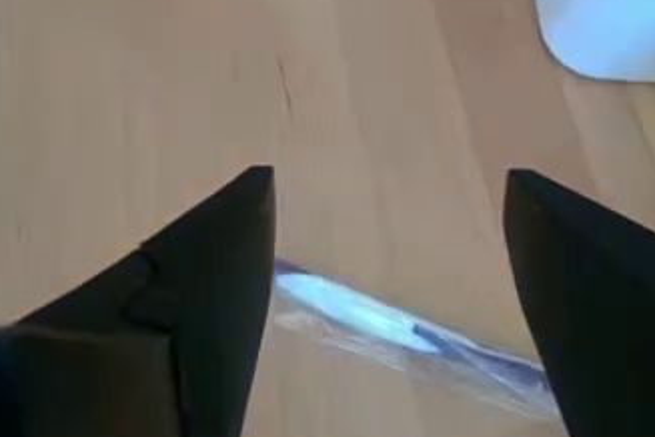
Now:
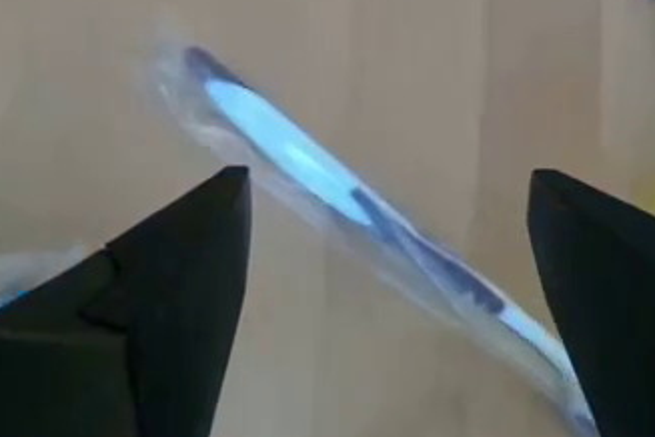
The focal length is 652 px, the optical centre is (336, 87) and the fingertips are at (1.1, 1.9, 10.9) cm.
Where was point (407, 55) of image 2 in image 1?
[422, 200]
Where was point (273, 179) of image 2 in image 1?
[350, 339]
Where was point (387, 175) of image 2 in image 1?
[438, 303]
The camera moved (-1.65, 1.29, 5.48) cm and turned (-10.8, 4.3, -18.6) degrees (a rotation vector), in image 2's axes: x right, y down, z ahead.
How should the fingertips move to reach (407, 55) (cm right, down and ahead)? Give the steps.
Match in image 1: (422, 200)
Lens distortion: small
With the camera's turn undone = (422, 200) rotated by (10.8, -4.3, 18.6) degrees = (352, 91)
Parallax in x = 352 - 407 = -55 px
Pixels from centre = 352 - 336 = 16 px
Depth = (focal length * move right - pixels from centre * move ahead) / parallax = (652 * (-1.65) - 16 * 5.48) / (-55) = (-1075.8 - 87.68) / (-55) = -1163.48 / (-55) = 21.2 cm
Right of the camera = (x - centre x) * depth / focal length = (407 - 336) * 21.2 / 652 = 2.3 cm
Down from the camera = (y - centre y) * depth / focal length = (55 - 87) * 21.2 / 652 = -1.0 cm
Offset = (right, down, depth) - fingertips = (2.3, -1.0, 21.2) - (1.1, 1.9, 10.9) = (1.2, -2.9, 10.3) cm
Between the fingers? no
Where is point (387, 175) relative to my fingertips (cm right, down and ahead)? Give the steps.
Match in image 1: (438, 303)
Lens distortion: small
With the camera's turn undone = (438, 303) rotated by (10.8, -4.3, 18.6) degrees = (335, 187)
Parallax in x = 335 - 387 = -52 px
Pixels from centre = 335 - 336 = -1 px
Depth = (focal length * move right - pixels from centre * move ahead) / parallax = (652 * (-1.65) - (-1) * 5.48) / (-52) = (-1075.8 - (-5.48)) / (-52) = -1070.32 / (-52) = 20.6 cm
Right of the camera = (x - centre x) * depth / focal length = (387 - 336) * 20.6 / 652 = 1.6 cm
Down from the camera = (y - centre y) * depth / focal length = (175 - 87) * 20.6 / 652 = 2.8 cm
Offset = (right, down, depth) - fingertips = (1.6, 2.8, 20.6) - (1.1, 1.9, 10.9) = (0.5, 0.9, 9.7) cm
Between the fingers? no
